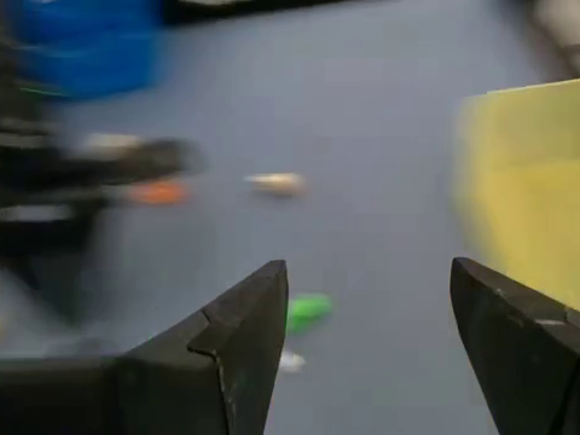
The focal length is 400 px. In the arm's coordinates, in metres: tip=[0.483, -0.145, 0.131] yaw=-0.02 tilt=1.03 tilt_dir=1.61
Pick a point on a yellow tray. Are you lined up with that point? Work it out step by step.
Yellow tray: pixel (574, 181)
Going straight down, the gripper lands at: (374, 399)
Gap right in the image ≈ 0.151 m
Gap up in the image ≈ 0.139 m
Image right, in the arm's axes = (cos(yaw), sin(yaw)) = (cos(-0.02), sin(-0.02)) = (1.000, -0.020)
Image up, in the arm's axes = (-sin(yaw), cos(yaw)) = (0.020, 1.000)
Move = gap right * image right + gap up * image up = 0.151 * (1.000, -0.020) + 0.139 * (0.020, 1.000) = (0.154, 0.136) m
Goal = tip + move = (0.483, -0.145) + (0.154, 0.136) = (0.637, -0.009) m
Length of the move = sqrt(0.154^2 + 0.136^2) = 0.205 m
Lined up (within 0.02 m)? 0.205 >= 0.02, so no
